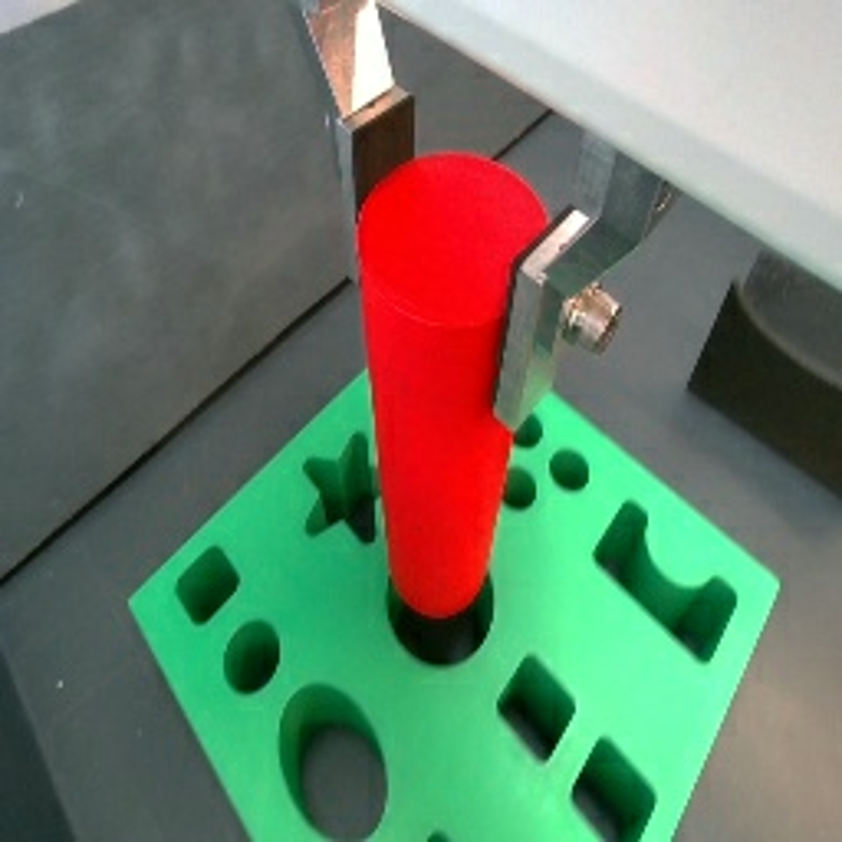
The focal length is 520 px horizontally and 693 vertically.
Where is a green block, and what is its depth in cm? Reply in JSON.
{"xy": [623, 626], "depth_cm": 24.3}
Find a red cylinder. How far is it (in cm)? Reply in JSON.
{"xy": [442, 235], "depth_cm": 13.2}
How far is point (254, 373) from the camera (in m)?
0.40
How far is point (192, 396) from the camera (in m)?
0.37
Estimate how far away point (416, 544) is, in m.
0.19
